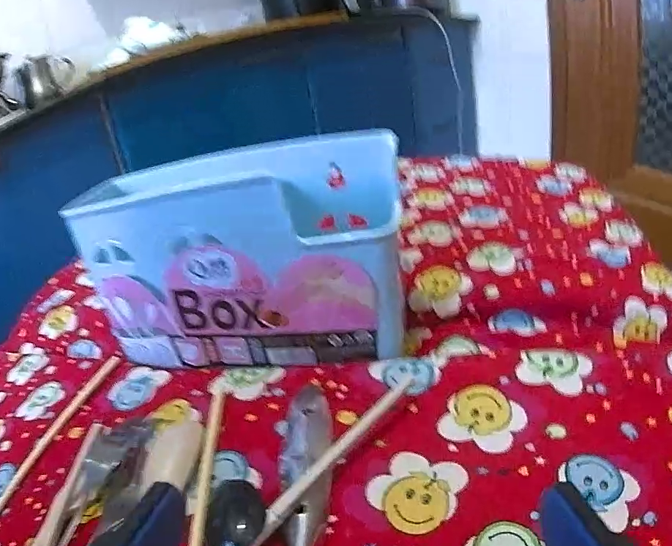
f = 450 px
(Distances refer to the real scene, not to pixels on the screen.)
- direct distance pixel <424, 154>–pixel <529, 249>: 1155 millimetres
- measured depth of pixel <146, 116>: 750 millimetres
- distance from camera to pixel <529, 249>: 307 millimetres
- pixel <509, 407> z-depth: 189 millimetres
- pixel <146, 116> distance from pixel <509, 407>: 795 millimetres
- camera depth of pixel <612, 485>: 140 millimetres
- pixel <15, 438> camera range: 226 millimetres
- pixel <424, 154>/pixel <25, 128> closer to camera: pixel <25, 128>
